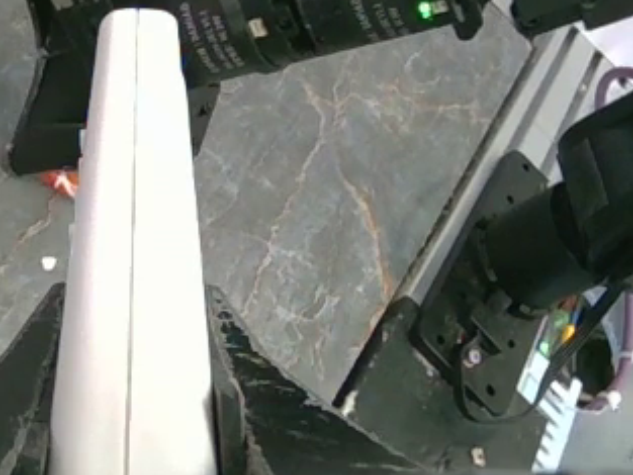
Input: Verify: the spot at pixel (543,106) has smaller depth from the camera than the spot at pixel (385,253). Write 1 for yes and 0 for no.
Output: 0
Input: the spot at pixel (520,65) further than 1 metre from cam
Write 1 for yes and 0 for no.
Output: 0
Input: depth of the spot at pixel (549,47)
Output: ~0.748 metres
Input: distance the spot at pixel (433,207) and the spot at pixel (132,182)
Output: ~0.463 metres
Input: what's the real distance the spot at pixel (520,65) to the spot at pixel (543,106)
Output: ~0.038 metres
